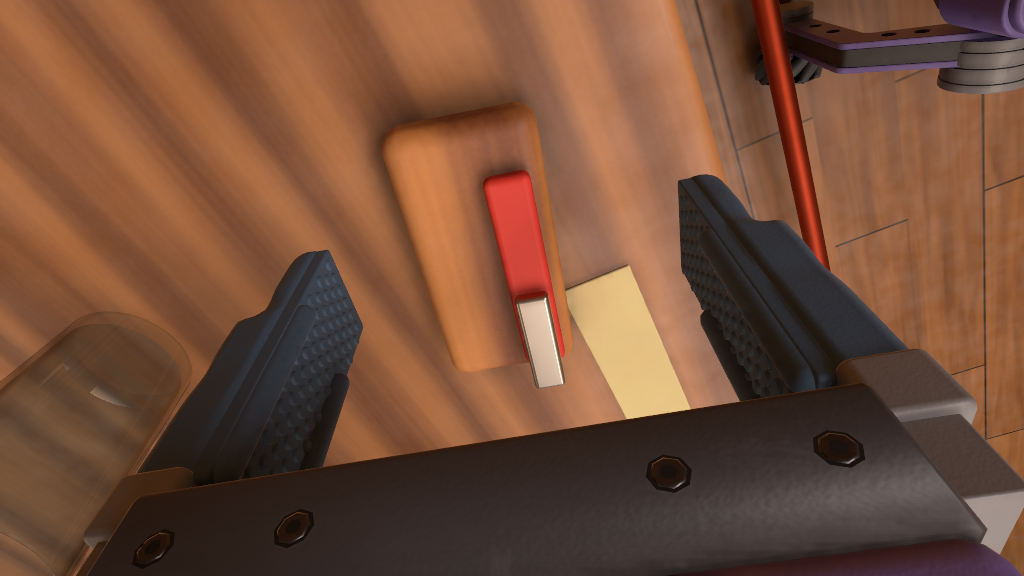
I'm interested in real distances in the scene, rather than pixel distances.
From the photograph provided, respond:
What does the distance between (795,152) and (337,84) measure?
0.871 m

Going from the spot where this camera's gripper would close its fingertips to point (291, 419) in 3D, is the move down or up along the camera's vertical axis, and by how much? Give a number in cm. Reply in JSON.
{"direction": "down", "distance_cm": 3.6}

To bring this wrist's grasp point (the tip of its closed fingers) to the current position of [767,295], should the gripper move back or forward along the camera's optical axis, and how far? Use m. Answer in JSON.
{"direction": "back", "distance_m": 0.057}

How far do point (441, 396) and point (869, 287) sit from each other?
1.220 meters

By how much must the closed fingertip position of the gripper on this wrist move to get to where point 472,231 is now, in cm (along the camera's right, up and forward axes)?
(-1.5, 1.4, 6.5)

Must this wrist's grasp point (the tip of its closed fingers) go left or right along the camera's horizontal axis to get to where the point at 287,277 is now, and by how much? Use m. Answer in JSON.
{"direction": "left", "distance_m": 0.056}

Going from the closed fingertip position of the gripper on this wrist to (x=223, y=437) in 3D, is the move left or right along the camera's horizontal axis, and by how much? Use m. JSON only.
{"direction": "left", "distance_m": 0.049}

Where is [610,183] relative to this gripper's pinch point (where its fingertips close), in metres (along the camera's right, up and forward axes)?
(0.043, 0.036, 0.078)

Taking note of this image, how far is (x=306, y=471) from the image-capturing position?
70 mm

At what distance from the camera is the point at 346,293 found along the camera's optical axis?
157 mm

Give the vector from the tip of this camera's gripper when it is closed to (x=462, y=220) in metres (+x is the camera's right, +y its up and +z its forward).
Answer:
(-0.019, 0.018, 0.062)

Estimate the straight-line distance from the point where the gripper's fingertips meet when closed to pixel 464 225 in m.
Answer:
0.068

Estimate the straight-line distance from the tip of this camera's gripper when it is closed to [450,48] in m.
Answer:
0.096

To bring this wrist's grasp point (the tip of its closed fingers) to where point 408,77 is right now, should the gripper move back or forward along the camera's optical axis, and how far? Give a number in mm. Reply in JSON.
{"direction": "forward", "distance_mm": 53}

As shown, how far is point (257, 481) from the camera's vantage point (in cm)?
7.1

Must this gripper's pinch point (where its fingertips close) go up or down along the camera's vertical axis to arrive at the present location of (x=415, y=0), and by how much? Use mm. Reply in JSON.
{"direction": "up", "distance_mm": 93}

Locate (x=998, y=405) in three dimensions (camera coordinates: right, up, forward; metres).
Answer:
(1.250, -0.302, 1.402)

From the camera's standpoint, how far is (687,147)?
0.223 metres

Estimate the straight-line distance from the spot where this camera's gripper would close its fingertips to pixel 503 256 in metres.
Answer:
0.063

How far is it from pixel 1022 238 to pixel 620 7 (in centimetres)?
138.8
